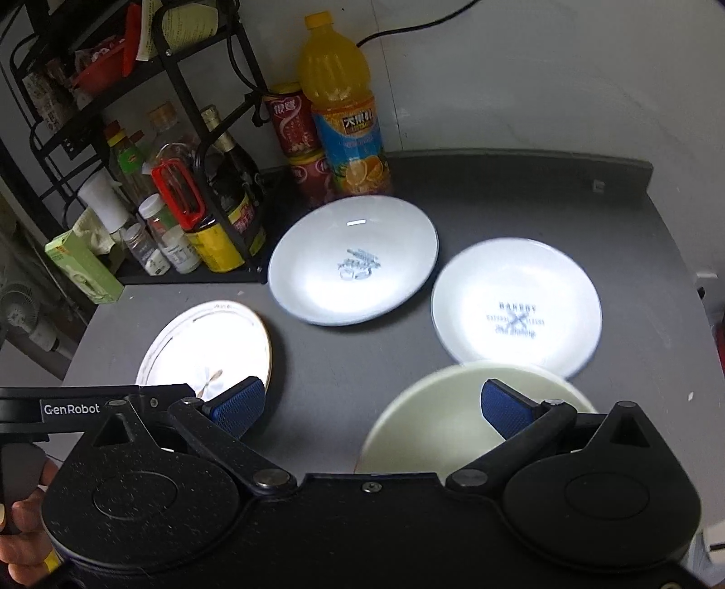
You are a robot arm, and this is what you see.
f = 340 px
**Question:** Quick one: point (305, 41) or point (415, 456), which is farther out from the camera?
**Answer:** point (305, 41)

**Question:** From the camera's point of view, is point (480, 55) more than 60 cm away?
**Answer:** no

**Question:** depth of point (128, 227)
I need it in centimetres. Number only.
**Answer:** 43.6

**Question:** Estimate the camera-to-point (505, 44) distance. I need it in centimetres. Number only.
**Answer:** 30.0

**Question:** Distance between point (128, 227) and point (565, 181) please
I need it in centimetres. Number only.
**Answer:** 68.9

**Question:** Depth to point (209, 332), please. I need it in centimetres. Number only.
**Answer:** 37.1

